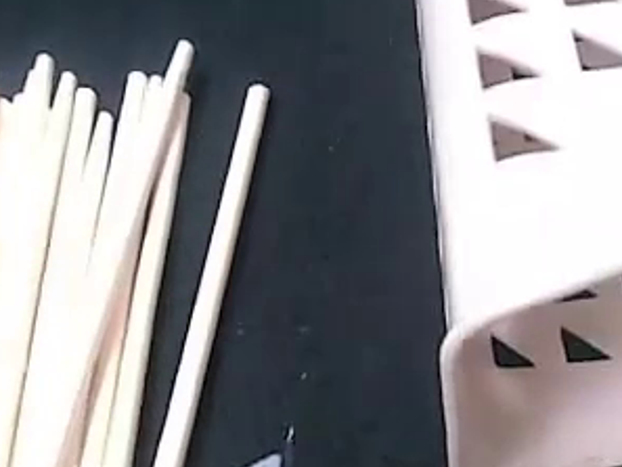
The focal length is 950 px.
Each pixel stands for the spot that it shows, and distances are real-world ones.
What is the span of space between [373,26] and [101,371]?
0.12m

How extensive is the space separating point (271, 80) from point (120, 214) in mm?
56

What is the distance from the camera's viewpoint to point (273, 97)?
254 millimetres

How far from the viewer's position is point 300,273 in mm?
219

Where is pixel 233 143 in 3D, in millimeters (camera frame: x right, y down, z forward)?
(-20, -23, 247)

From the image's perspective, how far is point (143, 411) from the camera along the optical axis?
0.20 metres

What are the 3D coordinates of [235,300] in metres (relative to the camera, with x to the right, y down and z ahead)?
(-0.017, 0.015, 0.216)

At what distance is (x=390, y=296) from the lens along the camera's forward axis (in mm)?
212

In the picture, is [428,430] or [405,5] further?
[405,5]

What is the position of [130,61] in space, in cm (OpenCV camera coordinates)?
(-4.9, -4.7, 26.9)

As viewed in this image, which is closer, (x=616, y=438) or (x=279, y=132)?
(x=616, y=438)

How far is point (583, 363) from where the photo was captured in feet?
0.64

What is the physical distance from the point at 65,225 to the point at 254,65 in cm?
6.7

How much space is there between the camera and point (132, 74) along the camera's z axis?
26.3cm

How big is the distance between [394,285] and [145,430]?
0.06 metres

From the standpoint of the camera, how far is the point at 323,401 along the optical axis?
0.651ft

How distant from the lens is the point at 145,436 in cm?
20.0

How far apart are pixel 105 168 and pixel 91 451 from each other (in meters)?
0.08

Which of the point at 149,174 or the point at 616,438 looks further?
the point at 149,174

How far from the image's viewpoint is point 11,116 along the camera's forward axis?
26.2cm
